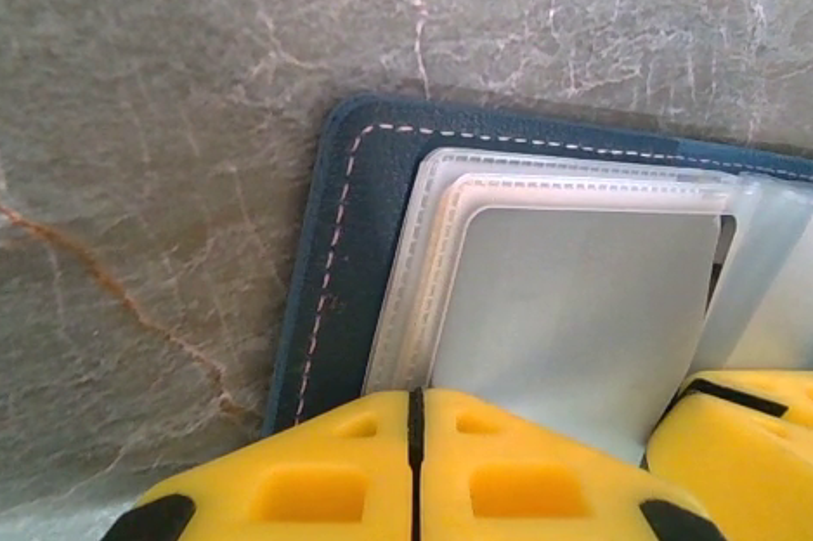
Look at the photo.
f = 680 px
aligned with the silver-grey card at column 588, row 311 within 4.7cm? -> yes
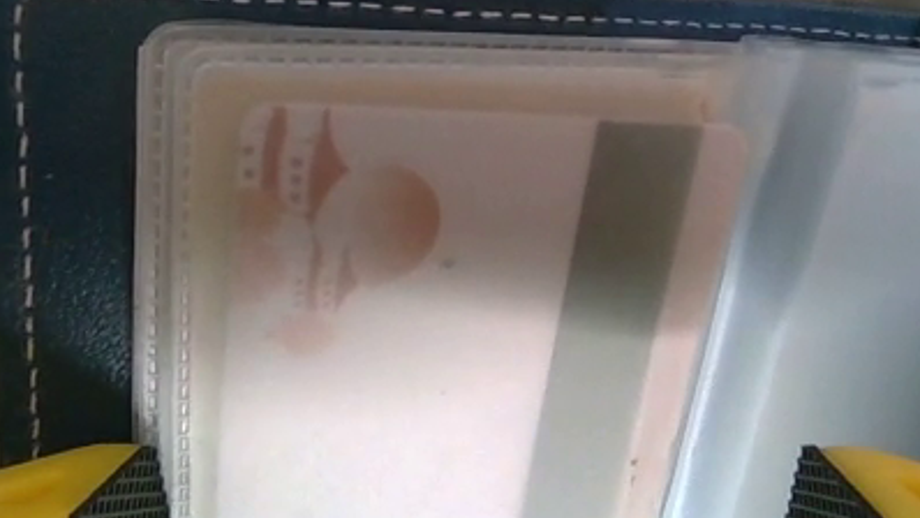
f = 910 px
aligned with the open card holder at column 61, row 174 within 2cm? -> no
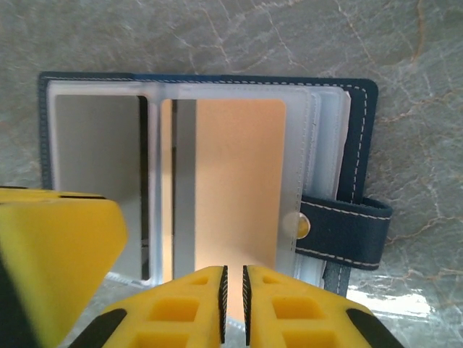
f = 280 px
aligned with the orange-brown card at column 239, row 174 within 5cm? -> yes
